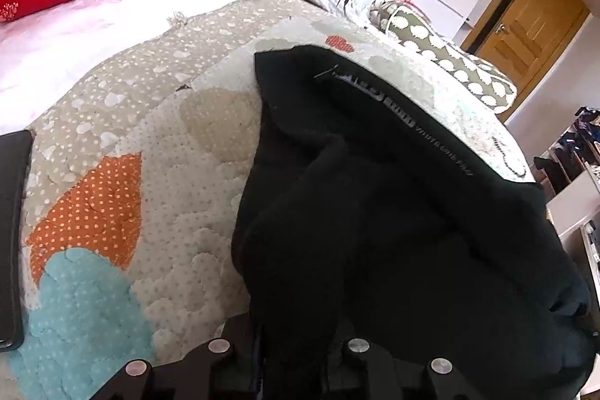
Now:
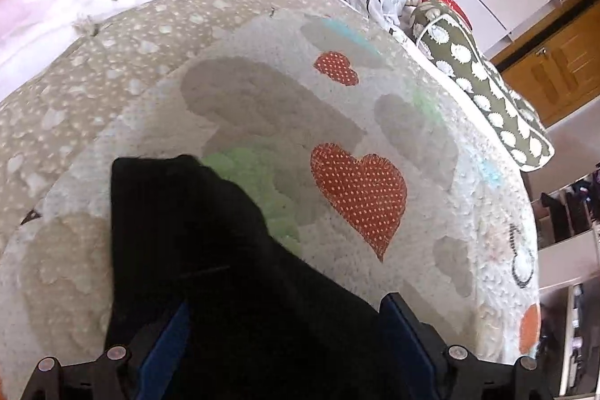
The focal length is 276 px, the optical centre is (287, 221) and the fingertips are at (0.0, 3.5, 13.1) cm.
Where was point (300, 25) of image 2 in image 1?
[309, 23]
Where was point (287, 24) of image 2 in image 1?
[301, 22]
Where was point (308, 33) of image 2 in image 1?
[315, 27]
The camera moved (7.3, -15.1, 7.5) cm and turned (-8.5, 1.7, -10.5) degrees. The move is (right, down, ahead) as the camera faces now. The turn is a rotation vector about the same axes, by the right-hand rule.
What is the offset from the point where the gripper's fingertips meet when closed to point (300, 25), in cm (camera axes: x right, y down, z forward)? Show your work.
Match in image 1: (309, 23)
Lens distortion: too large to triangulate
Depth by eye ≈ 23.8 cm
Right of the camera ≈ 1.3 cm
Down from the camera ≈ -20.7 cm
Offset = (right, down, depth) - fingertips = (1.3, -20.7, 23.8) - (0.0, 3.5, 13.1) = (1.3, -24.2, 10.7) cm
If I closed now, would that point be between the fingertips? no
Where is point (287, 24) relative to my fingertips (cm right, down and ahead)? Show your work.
Match in image 1: (301, 22)
Lens distortion: too large to triangulate
Depth by eye ≈ 23.0 cm
Right of the camera ≈ 0.0 cm
Down from the camera ≈ -20.2 cm
Offset = (right, down, depth) - fingertips = (0.0, -20.2, 23.0) - (0.0, 3.5, 13.1) = (0.0, -23.7, 9.9) cm
If I closed now, would that point be between the fingertips? no
